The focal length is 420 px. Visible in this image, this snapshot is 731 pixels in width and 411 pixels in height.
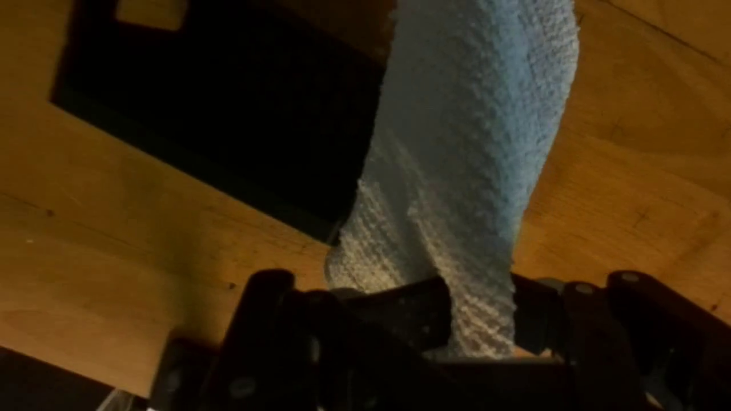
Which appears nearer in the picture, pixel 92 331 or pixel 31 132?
pixel 31 132

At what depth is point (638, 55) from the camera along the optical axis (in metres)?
0.282

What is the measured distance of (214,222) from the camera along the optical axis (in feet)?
1.096

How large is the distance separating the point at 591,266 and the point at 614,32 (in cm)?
17.3

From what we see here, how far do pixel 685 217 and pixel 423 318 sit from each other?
29.5 centimetres

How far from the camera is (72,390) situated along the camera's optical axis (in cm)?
98.9

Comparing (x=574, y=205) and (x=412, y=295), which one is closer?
(x=412, y=295)

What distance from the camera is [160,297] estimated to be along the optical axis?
0.359 meters

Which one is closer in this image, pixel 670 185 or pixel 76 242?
pixel 670 185

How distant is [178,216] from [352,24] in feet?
0.650

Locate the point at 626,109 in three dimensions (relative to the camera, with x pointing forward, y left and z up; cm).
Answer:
(29.3, -18.1, 6.9)

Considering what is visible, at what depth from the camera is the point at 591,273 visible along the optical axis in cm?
33.5

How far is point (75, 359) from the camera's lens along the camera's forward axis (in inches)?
15.14

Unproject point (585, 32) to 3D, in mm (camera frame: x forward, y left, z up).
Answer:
(278, -145, 116)

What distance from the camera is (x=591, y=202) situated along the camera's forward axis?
1.038ft

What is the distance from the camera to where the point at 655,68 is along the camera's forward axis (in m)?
0.284

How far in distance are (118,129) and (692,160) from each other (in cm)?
36.3
